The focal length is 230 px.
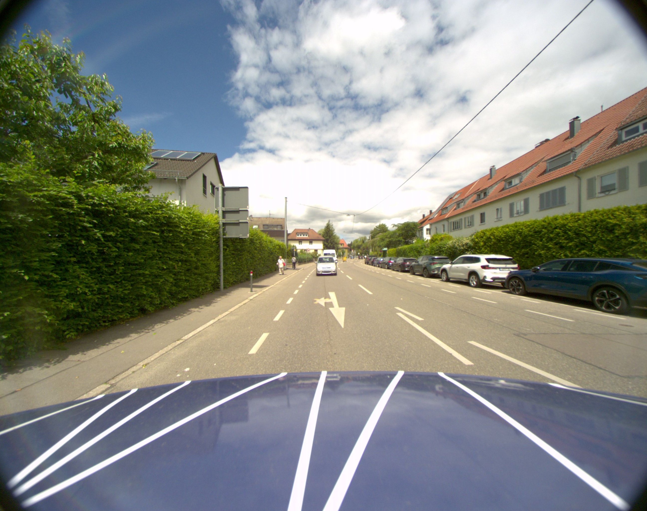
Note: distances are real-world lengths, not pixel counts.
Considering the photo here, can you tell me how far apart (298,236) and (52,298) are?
70732mm

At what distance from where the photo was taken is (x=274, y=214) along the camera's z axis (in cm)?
5306

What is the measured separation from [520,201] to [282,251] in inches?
981

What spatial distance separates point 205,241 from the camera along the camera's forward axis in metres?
8.37

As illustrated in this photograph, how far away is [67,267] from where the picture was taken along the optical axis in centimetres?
396

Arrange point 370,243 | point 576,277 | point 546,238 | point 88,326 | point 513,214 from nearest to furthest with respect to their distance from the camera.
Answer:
point 88,326 < point 576,277 < point 546,238 < point 513,214 < point 370,243

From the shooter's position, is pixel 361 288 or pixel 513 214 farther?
pixel 513 214

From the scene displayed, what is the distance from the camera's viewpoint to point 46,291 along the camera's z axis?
3563 mm

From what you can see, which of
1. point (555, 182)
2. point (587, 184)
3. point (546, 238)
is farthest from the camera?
point (555, 182)

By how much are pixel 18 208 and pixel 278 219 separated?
4865 cm

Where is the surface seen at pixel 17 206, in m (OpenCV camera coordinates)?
(-4.27, -0.72, 3.16)

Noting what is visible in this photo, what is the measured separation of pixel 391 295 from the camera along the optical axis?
367 inches

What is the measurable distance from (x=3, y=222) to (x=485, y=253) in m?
19.8

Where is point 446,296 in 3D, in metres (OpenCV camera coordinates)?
(5.00, 1.56, 9.31)

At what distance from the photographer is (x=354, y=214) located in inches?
1190

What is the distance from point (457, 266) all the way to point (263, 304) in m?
10.5

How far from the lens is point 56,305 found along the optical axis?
3.73 m

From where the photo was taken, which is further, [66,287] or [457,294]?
[457,294]

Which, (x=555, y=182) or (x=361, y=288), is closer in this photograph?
(x=361, y=288)

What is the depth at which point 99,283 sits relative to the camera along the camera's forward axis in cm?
447

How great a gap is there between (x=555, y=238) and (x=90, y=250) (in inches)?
665

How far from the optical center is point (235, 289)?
11.3 m

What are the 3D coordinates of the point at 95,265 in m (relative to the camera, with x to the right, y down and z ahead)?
(-4.43, 0.14, 4.40)
